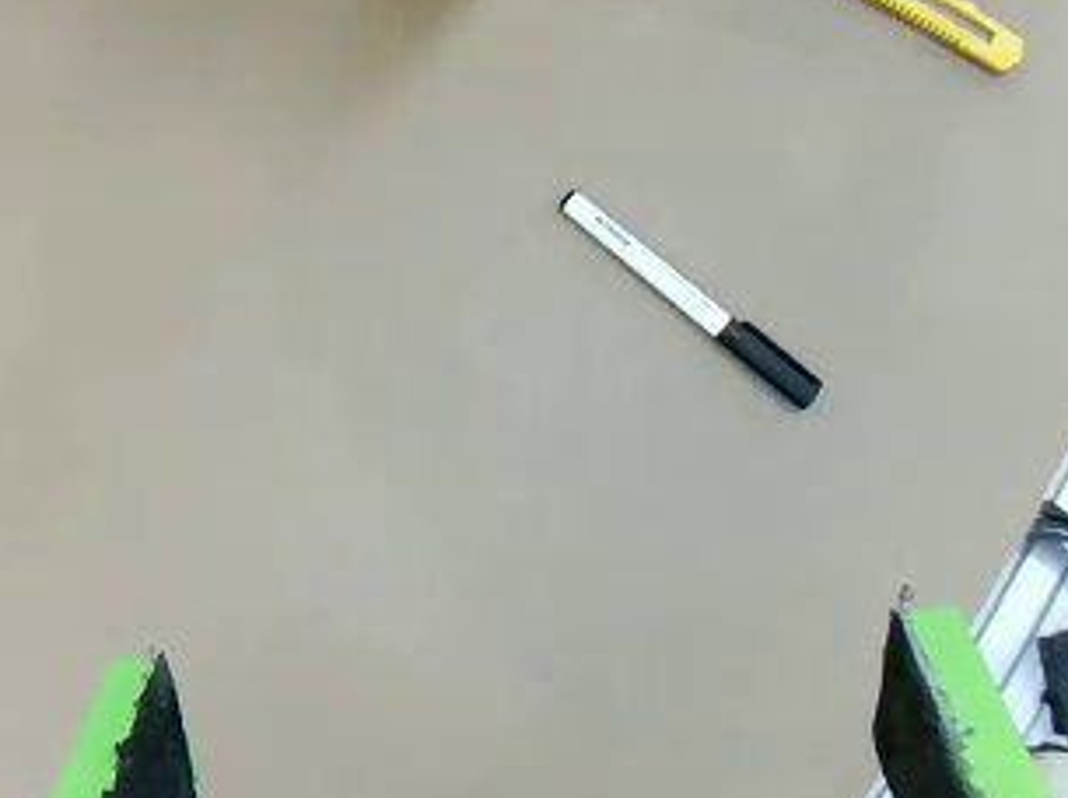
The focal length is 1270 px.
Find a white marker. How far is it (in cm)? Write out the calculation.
Pixel: (639, 260)
Endpoints: (567, 194), (815, 400)
Span in the image = √((815 − 567)² + (400 − 194)²) = 322 px
True span ≈ 13.7 cm
Distance from the camera = focal length × true span / span in the image = 1270 × 13.7 / 322 = 54.0 cm
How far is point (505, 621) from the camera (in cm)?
49.8
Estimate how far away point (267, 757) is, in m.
0.480
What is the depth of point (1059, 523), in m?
0.639
